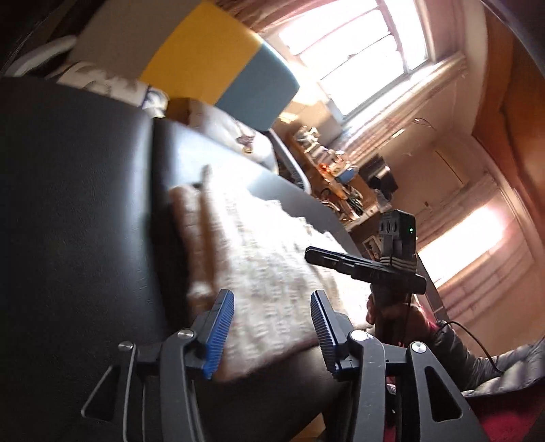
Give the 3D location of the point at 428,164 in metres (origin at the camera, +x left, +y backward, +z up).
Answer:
(-2.396, -2.410, 1.149)

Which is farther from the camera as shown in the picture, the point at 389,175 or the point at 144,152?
the point at 389,175

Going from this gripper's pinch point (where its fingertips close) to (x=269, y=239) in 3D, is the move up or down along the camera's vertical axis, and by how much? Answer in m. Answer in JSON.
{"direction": "up", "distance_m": 0.035}

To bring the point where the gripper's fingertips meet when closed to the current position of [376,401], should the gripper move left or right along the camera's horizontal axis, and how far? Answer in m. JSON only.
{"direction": "right", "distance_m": 0.032}

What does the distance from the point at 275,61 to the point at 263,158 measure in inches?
21.69

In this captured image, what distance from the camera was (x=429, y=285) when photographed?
2353mm

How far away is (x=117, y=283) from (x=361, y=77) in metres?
2.027

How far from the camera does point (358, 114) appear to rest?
1610 mm

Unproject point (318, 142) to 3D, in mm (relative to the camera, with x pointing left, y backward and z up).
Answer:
(-428, -1742, 883)

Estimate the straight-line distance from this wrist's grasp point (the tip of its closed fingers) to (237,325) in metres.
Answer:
0.049

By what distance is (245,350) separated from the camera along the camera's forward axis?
14.5cm

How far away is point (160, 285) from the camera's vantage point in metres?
0.173

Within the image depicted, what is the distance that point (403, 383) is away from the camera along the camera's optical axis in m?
0.057

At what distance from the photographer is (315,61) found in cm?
107.8

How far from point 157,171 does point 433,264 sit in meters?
3.298

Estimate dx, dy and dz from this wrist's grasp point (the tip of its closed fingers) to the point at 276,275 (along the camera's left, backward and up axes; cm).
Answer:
(-0.5, -8.5, -0.3)

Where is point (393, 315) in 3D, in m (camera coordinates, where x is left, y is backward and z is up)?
(-0.171, -0.246, -0.107)

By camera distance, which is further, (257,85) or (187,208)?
(257,85)

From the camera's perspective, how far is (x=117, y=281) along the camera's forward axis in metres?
0.140

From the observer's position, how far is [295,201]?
2.003ft

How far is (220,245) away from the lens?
0.183 metres

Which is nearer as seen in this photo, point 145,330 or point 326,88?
point 145,330

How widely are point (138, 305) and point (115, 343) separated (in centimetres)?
4.1

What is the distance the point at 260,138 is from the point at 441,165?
3024 millimetres

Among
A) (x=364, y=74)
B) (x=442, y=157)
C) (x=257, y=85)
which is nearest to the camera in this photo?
(x=257, y=85)

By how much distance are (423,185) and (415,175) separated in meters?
0.198

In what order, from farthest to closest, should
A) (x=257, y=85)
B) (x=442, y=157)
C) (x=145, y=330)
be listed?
(x=442, y=157), (x=257, y=85), (x=145, y=330)
